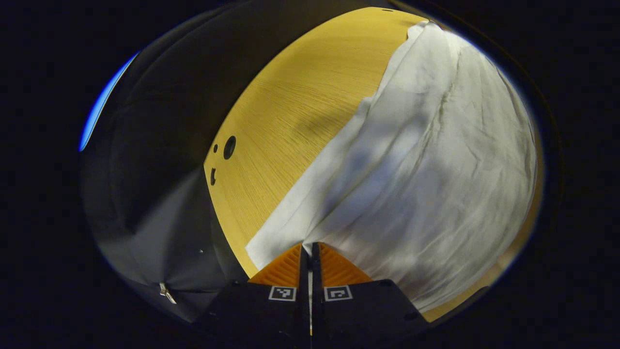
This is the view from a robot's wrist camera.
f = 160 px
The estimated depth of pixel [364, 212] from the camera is 0.116m.
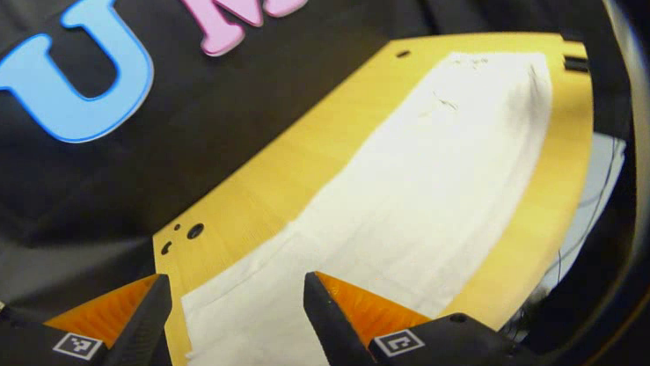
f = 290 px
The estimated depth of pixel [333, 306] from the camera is 0.113m.
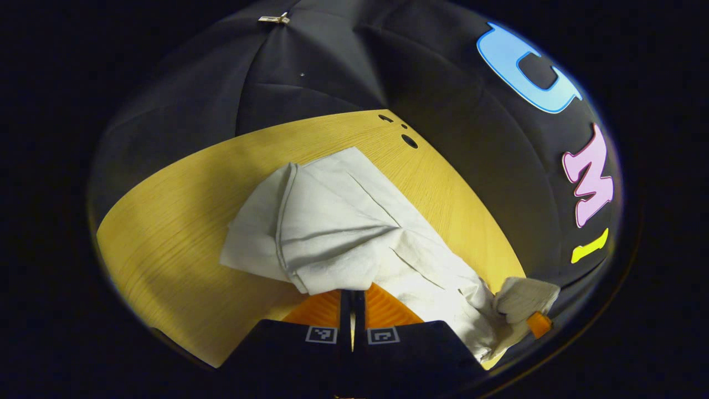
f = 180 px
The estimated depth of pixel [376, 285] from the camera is 0.125m.
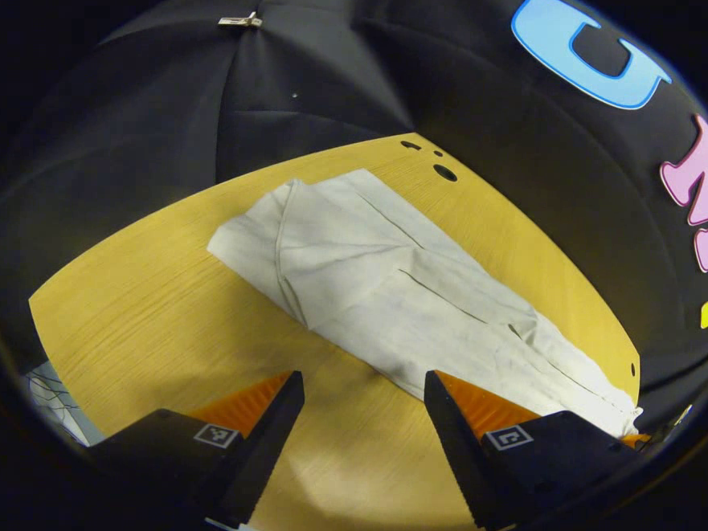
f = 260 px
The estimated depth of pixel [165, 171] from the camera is 0.399m.
